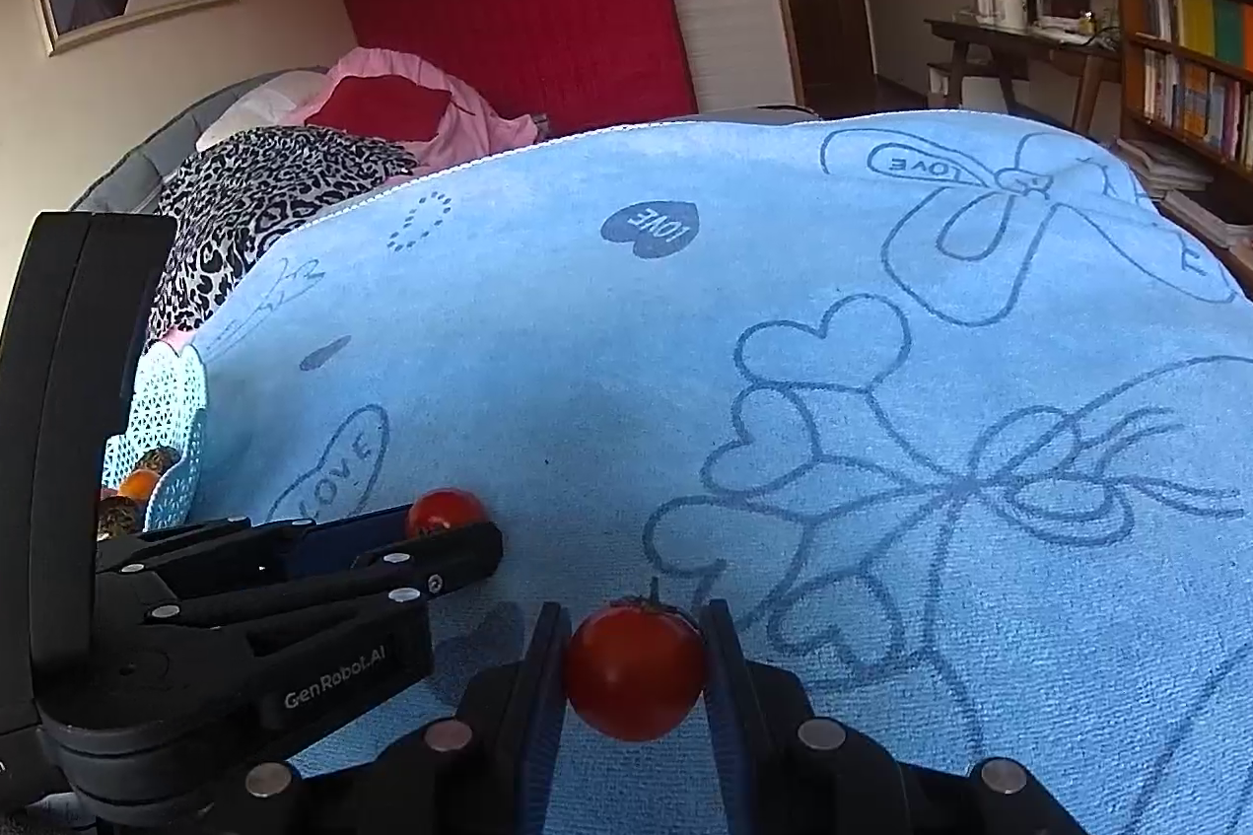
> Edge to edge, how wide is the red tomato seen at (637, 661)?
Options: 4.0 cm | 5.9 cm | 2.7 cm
2.7 cm
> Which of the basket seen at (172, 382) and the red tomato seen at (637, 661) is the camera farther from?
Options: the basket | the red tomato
the basket
